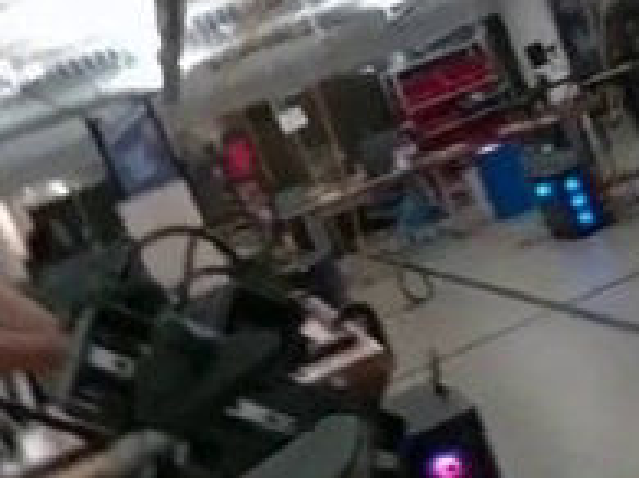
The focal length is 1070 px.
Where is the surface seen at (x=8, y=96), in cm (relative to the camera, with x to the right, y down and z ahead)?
(-142.1, -66.0, 523.3)

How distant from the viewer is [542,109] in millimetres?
5555

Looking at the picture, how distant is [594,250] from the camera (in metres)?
5.548

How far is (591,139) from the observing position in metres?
5.795

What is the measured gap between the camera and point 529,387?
13.348ft

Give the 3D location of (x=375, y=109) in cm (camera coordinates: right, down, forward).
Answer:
(31.0, -66.7, 554.2)

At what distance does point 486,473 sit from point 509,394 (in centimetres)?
159.1

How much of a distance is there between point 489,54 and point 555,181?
884 millimetres

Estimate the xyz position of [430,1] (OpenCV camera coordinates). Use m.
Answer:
(0.588, -1.211, 5.449)

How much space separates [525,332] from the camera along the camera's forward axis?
4923 millimetres

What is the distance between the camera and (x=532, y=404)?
3.897 m

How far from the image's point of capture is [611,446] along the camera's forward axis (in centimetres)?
317.0

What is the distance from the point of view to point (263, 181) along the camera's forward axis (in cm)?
553.9

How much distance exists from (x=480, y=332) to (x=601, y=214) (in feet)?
4.433

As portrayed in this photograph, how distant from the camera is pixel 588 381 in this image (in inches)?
152.79

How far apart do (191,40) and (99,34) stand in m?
0.453
